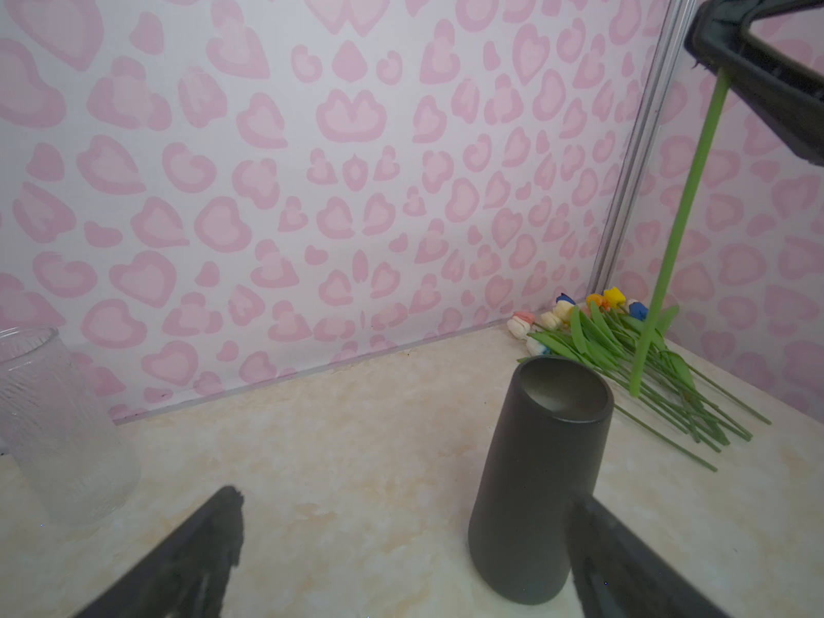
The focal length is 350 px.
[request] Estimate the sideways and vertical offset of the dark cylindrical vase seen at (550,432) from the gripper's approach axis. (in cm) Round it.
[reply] Right by 11 cm and down by 9 cm
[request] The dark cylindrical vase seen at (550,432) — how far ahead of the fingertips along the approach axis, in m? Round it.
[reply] 0.11 m
